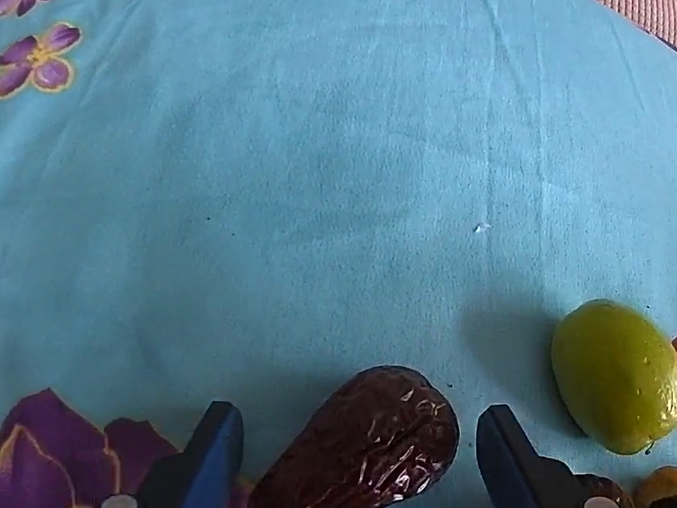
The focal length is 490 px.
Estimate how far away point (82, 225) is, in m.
0.137
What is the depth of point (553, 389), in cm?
14.9
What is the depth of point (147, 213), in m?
0.143
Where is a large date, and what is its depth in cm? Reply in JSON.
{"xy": [363, 455], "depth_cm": 10.7}
